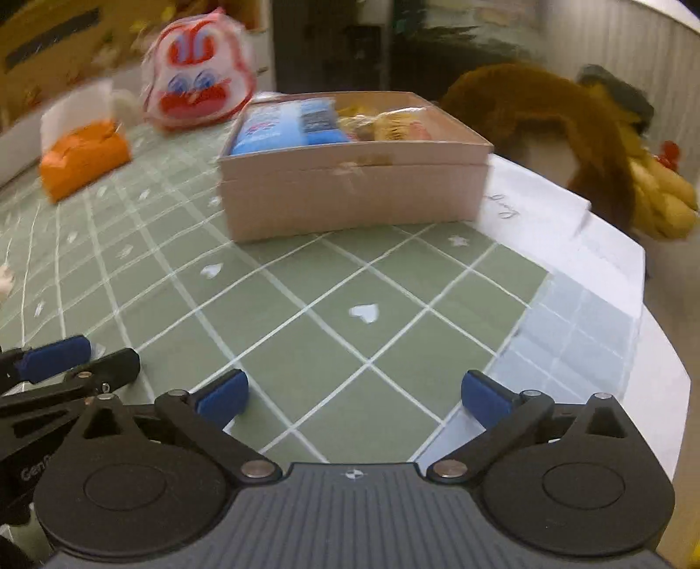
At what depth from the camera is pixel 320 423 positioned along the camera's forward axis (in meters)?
0.143

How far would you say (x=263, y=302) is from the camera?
19.2 centimetres

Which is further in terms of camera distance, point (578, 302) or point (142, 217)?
point (142, 217)

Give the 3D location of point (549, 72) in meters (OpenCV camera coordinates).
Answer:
(0.426, -0.487, 0.494)

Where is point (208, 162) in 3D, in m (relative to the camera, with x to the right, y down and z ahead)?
(-0.182, -0.165, 0.354)

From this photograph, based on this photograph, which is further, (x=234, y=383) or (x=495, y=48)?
(x=495, y=48)

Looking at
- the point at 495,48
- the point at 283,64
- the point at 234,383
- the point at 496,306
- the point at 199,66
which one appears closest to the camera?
the point at 234,383

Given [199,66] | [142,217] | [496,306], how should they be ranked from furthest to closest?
[199,66]
[142,217]
[496,306]

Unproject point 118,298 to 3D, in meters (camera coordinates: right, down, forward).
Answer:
(-0.173, 0.002, 0.194)

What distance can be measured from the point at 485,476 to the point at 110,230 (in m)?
0.356

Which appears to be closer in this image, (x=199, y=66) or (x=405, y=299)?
(x=405, y=299)

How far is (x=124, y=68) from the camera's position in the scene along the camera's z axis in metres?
0.780

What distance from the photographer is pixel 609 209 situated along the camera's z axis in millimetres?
452

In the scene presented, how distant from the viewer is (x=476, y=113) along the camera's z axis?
2.020 ft

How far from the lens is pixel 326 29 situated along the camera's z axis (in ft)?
6.606

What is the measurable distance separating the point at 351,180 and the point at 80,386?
0.201 m

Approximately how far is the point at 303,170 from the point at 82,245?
0.247 m

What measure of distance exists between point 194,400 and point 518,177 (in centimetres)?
36.9

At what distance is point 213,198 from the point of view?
0.287 metres

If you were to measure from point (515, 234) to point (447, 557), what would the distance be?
0.262m

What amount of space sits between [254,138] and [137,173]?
27.0 cm

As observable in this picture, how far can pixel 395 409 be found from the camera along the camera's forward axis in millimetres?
148

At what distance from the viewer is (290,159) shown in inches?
7.80
